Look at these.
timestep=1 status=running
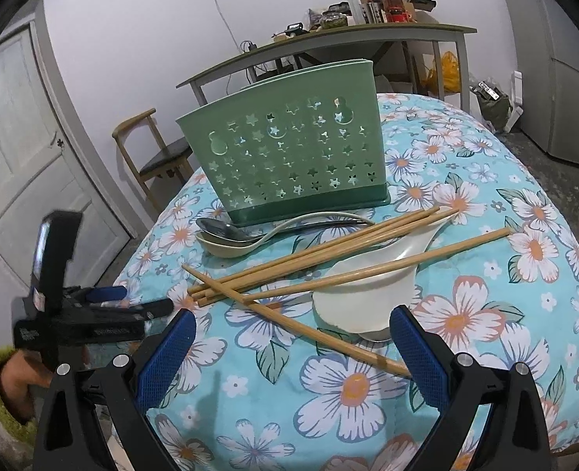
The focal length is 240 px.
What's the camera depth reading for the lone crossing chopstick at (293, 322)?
The camera is 153 mm from the lone crossing chopstick at (293, 322).
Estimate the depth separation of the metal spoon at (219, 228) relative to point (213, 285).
The metal spoon at (219, 228) sits 66 mm further back.
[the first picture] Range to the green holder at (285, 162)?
The depth is 220 mm.
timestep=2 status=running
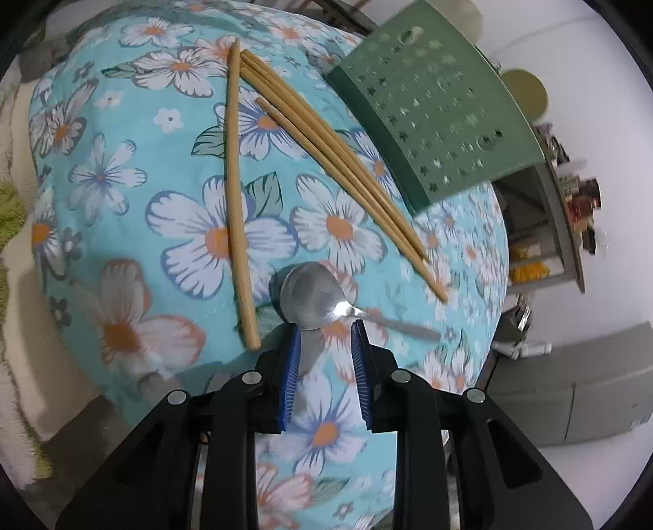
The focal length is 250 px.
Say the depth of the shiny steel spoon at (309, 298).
125 mm.
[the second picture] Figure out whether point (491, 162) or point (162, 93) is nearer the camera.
It's point (162, 93).
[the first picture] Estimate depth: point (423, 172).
Looks like 244 mm.
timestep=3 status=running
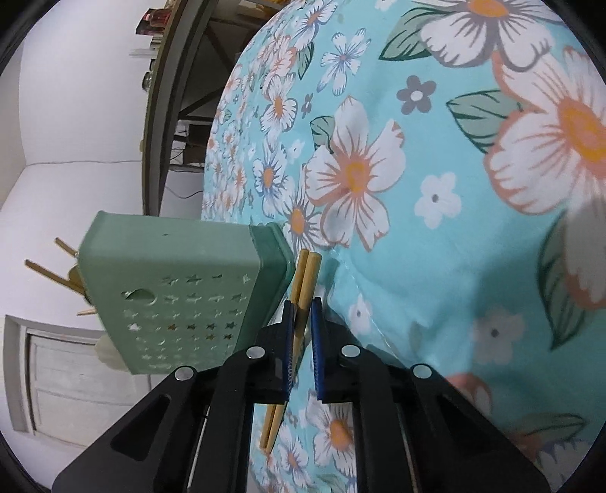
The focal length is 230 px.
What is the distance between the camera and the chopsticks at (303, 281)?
Maybe 118 mm.
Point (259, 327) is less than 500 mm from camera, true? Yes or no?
yes
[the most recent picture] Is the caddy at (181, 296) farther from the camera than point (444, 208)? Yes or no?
yes
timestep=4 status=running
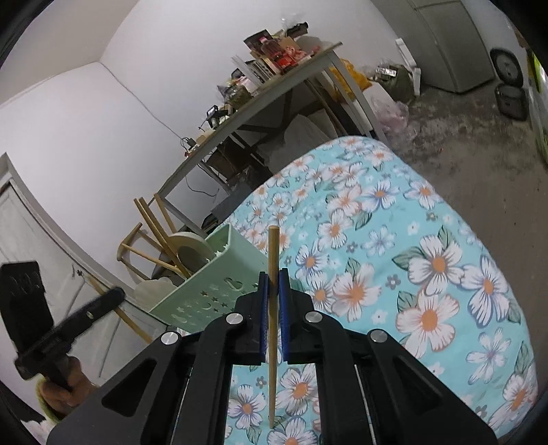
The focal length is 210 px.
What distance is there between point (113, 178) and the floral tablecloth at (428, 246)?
Close to 1921 mm.
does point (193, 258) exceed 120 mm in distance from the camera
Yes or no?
yes
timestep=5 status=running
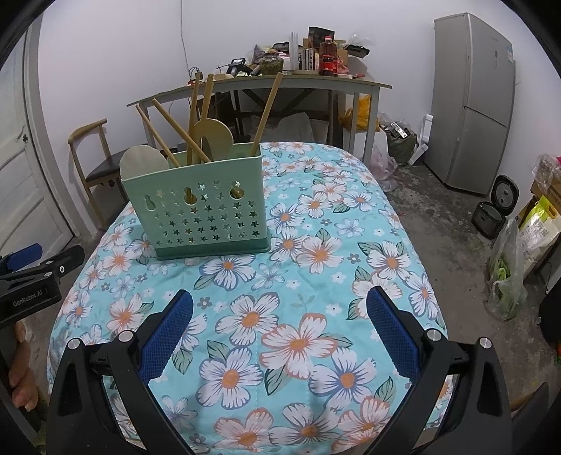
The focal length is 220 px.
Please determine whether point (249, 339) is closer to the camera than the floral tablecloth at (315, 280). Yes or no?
yes
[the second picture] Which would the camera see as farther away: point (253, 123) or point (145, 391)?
Point (253, 123) is further away.
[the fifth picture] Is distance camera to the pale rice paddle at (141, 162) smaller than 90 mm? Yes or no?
no
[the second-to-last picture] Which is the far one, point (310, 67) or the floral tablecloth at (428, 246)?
The farther one is point (310, 67).
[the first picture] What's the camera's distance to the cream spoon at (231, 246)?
The depth is 232 mm.
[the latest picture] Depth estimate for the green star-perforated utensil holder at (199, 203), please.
I'd estimate 249 mm.
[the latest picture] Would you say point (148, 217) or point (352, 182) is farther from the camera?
Point (352, 182) is the more distant one.
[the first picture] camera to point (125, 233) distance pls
Roughly 1402 mm.
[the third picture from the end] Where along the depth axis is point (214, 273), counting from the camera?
About 138 mm from the camera.
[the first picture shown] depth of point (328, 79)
Close to 160 mm.
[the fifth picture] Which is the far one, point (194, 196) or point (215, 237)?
Point (215, 237), by depth.
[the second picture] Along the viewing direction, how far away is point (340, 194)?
Estimated at 165 mm.
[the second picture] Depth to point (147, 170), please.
Roughly 90 mm.
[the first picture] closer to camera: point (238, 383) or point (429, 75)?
Should be point (238, 383).
